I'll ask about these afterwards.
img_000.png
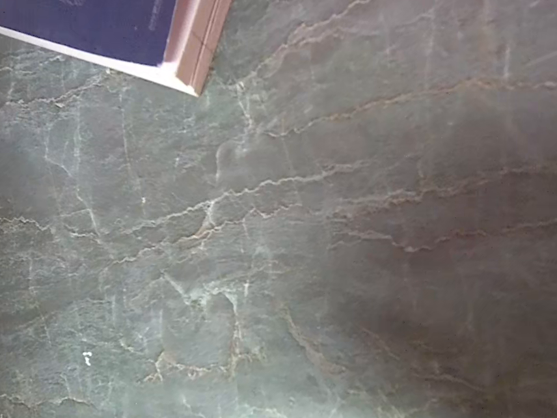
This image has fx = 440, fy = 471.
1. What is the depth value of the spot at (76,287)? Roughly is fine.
Roughly 194mm.
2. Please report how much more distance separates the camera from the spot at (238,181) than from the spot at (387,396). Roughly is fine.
Roughly 34mm.
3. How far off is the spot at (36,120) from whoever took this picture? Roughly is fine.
Roughly 216mm.
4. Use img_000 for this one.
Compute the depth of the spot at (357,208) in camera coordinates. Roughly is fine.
Roughly 154mm.
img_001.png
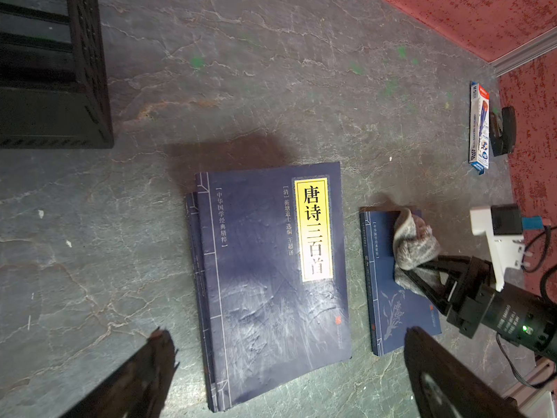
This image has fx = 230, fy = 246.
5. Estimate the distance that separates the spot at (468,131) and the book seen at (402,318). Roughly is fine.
Roughly 429mm.
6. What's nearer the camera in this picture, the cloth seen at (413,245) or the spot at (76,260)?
The spot at (76,260).
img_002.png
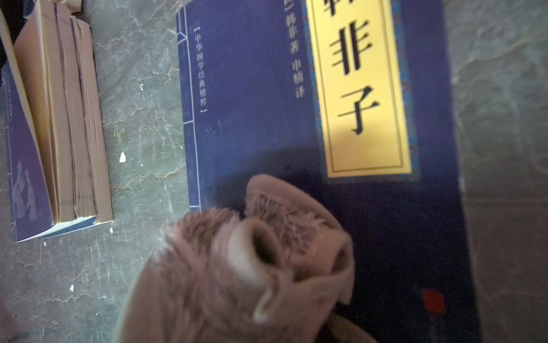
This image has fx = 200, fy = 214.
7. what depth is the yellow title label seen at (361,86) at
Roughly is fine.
Roughly 86mm.
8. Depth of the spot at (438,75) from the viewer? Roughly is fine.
Roughly 77mm.
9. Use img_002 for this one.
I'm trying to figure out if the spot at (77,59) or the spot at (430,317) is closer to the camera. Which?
The spot at (430,317).
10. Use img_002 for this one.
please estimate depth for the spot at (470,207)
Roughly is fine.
Roughly 76mm.
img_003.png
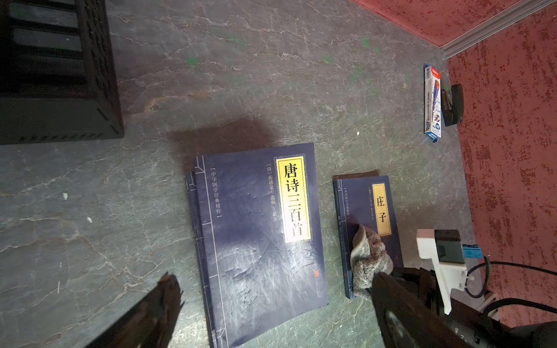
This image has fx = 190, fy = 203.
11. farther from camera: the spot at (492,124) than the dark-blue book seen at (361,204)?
Yes.
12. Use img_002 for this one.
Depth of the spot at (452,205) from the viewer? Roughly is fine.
Roughly 77mm.
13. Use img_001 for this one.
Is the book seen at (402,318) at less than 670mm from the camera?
Yes.
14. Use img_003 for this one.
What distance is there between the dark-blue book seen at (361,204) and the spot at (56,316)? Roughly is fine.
Roughly 402mm.
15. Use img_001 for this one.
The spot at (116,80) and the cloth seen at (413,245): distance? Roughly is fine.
Roughly 384mm.
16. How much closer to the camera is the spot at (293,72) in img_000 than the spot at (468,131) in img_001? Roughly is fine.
331mm.
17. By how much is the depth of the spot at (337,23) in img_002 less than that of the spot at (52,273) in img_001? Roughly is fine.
106mm.
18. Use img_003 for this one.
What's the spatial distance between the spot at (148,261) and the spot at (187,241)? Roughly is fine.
Roughly 40mm.
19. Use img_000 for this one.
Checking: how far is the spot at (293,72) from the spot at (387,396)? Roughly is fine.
Roughly 115mm.
